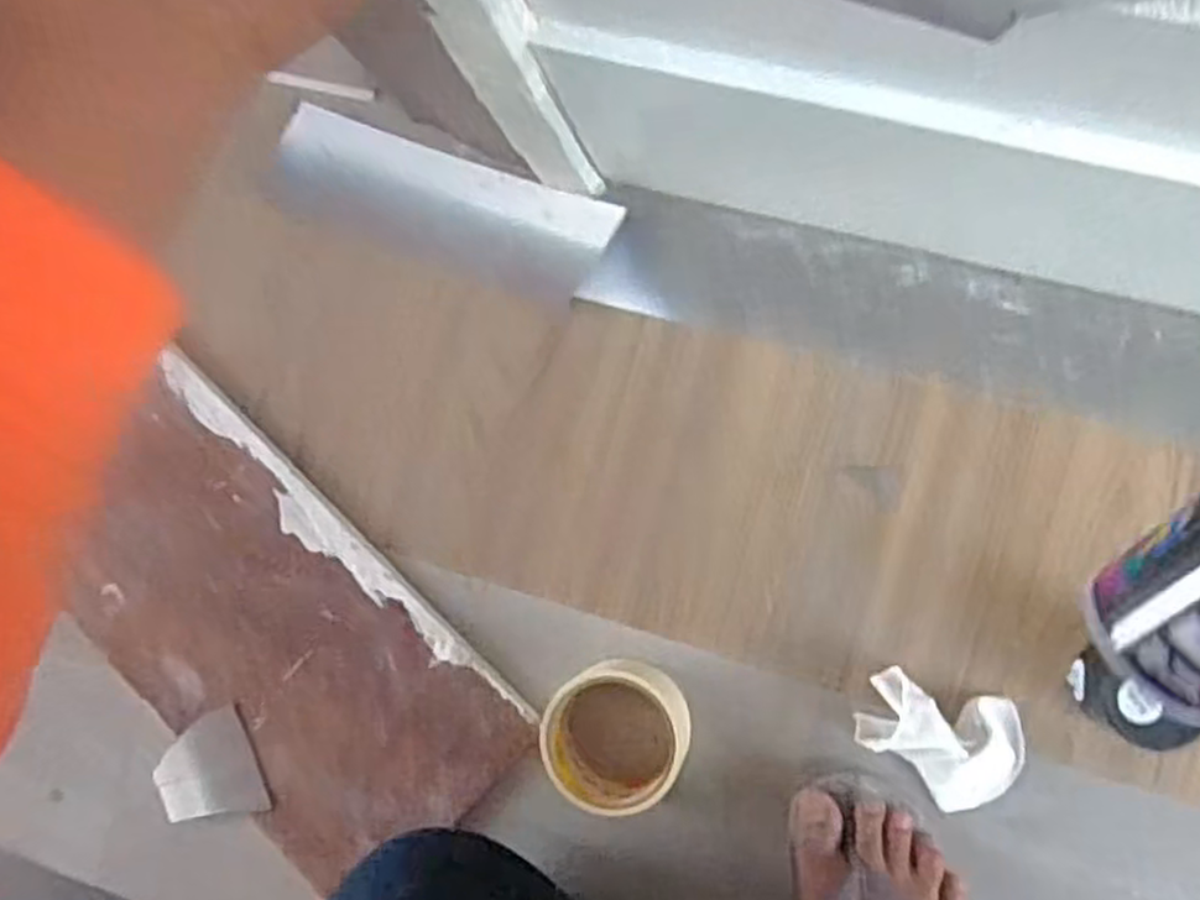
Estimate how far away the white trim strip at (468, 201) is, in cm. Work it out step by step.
Edges: (274, 151), (601, 258)
Physical size ≈ 24.2 cm
Size in pixels = √((601 − 274)² + (258 − 151)²) = 344 px
Focal length ≈ 910 px
Depth = focal length × physical size / size in pixels = 910 × 24.2 / 344 = 64.0 cm
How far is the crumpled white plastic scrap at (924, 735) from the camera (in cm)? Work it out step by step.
Edges: (853, 716), (1025, 766)
Physical size ≈ 11.2 cm
Size in pixels = √((1025 − 853)² + (766 − 716)²) = 179 px
Depth = focal length × physical size / size in pixels = 910 × 11.2 / 179 = 56.9 cm
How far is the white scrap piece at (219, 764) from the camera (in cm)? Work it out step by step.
Edges: (209, 710), (246, 816)
Physical size ≈ 7.9 cm
Size in pixels = √((246 − 209)² + (816 − 710)²) = 112 px
Depth = focal length × physical size / size in pixels = 910 × 7.9 / 112 = 64.2 cm
